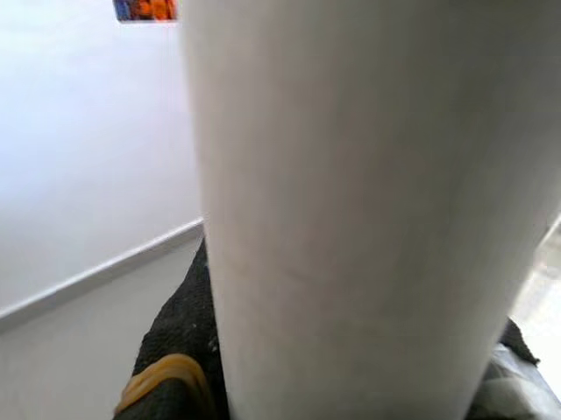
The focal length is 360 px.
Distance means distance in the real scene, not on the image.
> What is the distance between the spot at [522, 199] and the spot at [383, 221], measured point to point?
1.3 inches
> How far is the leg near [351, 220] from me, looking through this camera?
1.7 inches
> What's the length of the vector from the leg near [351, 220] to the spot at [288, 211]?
0.3 inches
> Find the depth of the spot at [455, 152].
1.7 inches
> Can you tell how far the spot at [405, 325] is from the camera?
2.3 inches
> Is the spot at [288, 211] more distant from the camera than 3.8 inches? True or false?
False
